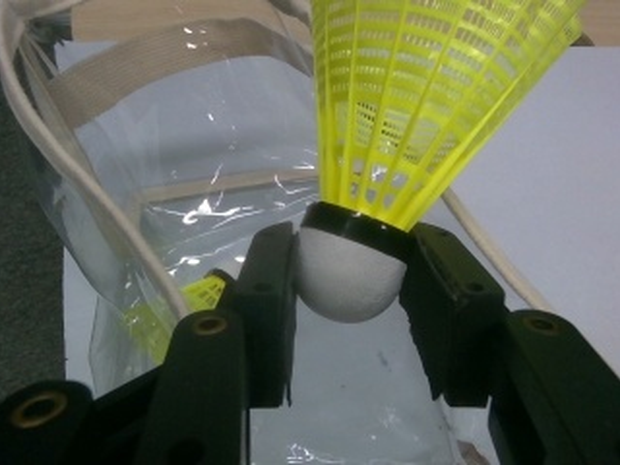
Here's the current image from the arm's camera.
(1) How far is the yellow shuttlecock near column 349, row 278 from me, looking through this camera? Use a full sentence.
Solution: The range from the camera to the yellow shuttlecock near column 349, row 278 is 91 mm.
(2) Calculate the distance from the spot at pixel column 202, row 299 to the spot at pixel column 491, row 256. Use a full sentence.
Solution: As the crow flies, the spot at pixel column 202, row 299 to the spot at pixel column 491, row 256 is 185 mm.
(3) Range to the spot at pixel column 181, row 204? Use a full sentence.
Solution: From the lens, the spot at pixel column 181, row 204 is about 319 mm away.
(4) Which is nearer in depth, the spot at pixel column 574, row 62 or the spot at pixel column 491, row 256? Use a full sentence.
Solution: When the spot at pixel column 574, row 62 and the spot at pixel column 491, row 256 are compared by distance to the camera, the closer is the spot at pixel column 491, row 256.
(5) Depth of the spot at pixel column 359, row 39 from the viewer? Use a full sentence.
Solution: Judging by eye, the spot at pixel column 359, row 39 is 83 mm from the camera.
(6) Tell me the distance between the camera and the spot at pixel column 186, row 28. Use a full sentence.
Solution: The range from the camera to the spot at pixel column 186, row 28 is 236 mm.
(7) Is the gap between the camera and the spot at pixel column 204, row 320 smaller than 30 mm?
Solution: Nope
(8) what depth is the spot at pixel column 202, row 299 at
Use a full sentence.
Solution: The camera is separated from the spot at pixel column 202, row 299 by 265 mm.
